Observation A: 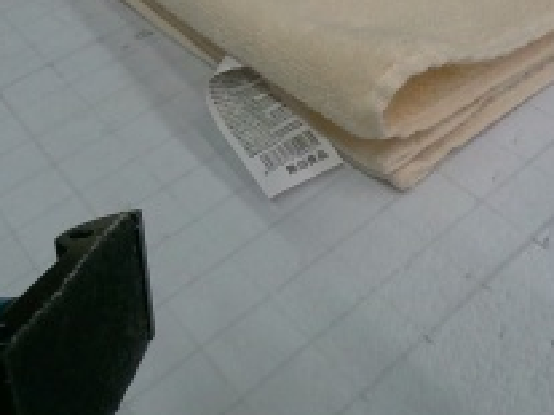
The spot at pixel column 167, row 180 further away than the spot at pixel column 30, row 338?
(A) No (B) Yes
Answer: B
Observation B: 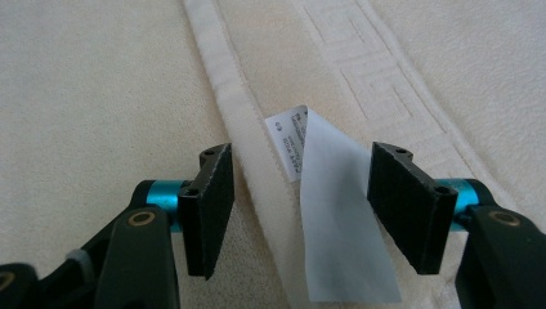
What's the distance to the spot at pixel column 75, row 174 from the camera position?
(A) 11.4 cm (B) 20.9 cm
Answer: A
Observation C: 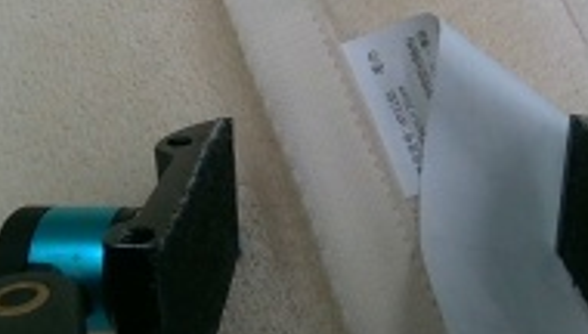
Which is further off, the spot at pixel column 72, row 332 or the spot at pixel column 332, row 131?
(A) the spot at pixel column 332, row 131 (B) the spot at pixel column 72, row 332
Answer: A
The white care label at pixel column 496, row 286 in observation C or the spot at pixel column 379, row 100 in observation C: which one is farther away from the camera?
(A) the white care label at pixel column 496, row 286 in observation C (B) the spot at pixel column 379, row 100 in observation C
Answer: B
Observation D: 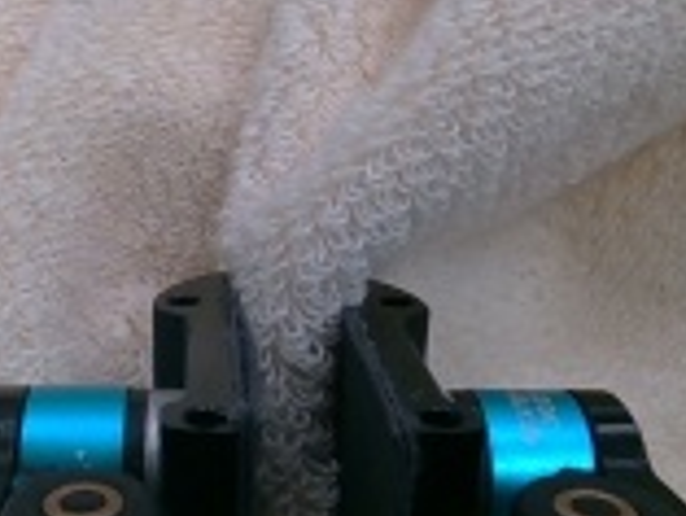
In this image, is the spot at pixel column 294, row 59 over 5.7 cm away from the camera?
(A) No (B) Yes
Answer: B
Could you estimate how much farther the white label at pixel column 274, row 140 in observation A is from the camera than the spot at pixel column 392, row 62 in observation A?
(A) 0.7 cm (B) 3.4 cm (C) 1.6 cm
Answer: B
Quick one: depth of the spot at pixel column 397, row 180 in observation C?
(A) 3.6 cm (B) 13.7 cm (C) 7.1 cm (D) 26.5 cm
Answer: B
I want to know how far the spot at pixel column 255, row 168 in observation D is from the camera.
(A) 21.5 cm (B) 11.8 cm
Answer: B
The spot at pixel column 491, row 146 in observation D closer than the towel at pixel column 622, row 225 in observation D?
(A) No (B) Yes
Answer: B
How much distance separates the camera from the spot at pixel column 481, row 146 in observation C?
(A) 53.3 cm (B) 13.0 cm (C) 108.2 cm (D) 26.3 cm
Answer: B
